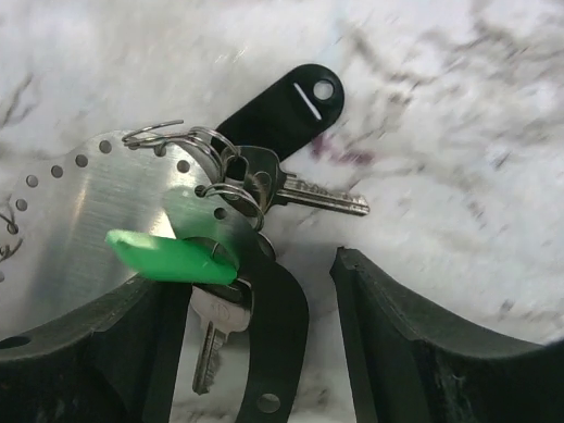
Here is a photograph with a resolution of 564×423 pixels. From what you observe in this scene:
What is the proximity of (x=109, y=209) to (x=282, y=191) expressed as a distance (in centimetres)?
5.7

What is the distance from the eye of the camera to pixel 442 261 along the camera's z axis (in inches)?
5.97

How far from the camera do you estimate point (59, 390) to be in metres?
0.061

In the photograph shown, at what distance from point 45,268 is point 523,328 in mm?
173

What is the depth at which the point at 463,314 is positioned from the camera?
15.6 centimetres

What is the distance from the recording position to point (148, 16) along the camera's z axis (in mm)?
135

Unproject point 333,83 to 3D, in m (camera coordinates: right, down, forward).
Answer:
(0.017, -0.042, 0.138)

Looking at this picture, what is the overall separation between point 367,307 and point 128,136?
9.1 centimetres

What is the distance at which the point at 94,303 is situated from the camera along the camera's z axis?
9.7cm

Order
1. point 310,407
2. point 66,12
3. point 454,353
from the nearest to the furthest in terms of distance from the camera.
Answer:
point 454,353
point 66,12
point 310,407

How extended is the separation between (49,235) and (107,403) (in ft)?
0.275

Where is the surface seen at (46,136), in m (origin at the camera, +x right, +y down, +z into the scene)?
(-0.080, -0.025, 0.143)

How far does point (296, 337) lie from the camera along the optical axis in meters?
0.147

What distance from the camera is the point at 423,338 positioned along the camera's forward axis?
0.233ft

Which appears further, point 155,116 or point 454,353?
point 155,116

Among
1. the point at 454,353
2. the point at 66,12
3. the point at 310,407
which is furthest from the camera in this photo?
the point at 310,407

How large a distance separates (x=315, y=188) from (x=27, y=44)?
10.6cm

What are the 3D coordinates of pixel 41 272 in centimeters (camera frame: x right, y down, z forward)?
(-8.2, 2.1, 14.5)

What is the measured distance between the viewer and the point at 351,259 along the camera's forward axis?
0.131 metres

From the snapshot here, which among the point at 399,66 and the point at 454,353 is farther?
the point at 399,66

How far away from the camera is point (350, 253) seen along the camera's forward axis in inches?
5.37

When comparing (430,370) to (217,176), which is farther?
(217,176)

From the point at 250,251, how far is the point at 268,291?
0.050ft
